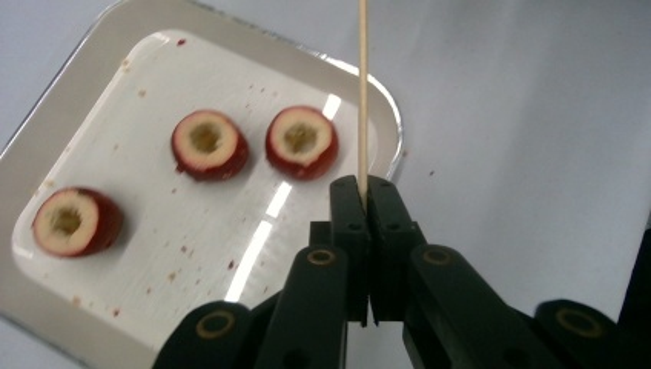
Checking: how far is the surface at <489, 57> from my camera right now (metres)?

Approximately 0.163 metres.

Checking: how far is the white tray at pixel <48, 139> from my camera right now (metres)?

Approximately 0.149 metres.

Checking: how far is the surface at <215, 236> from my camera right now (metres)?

Approximately 0.146 metres.

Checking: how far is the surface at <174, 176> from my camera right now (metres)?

Approximately 0.152 metres.

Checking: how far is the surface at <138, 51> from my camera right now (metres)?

Approximately 0.165 metres.

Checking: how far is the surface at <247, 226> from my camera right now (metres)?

Approximately 0.146 metres.

